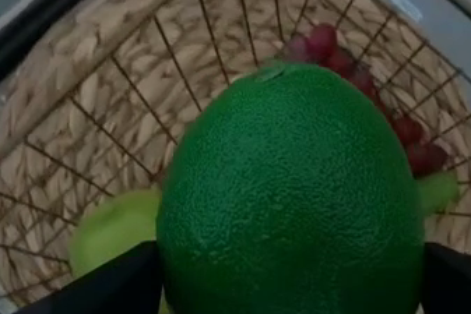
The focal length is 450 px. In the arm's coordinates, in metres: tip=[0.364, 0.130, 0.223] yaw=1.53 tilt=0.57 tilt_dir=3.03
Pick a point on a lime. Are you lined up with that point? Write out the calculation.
Lime: pixel (291, 229)
Going straight down, the gripper lands at: (296, 267)
Error right in the picture ~ -0.004 m
Error up in the picture ~ 0.006 m
Picture right, in the arm's axes = (cos(yaw), sin(yaw)) = (cos(1.53), sin(1.53)) = (0.041, 0.999)
Picture up, in the arm's axes = (-sin(yaw), cos(yaw)) = (-0.999, 0.041)
Move = error right * picture right + error up * picture up = -0.004 * (0.041, 0.999) + 0.006 * (-0.999, 0.041) = (-0.006, -0.004) m
Goal = tip + move = (0.364, 0.130) + (-0.006, -0.004) = (0.358, 0.126) m
Distance to move = sqrt((-0.006)**2 + (-0.004)**2) = 0.007 m
Lined up (within 0.02 m)? 0.007 < 0.02, so yes
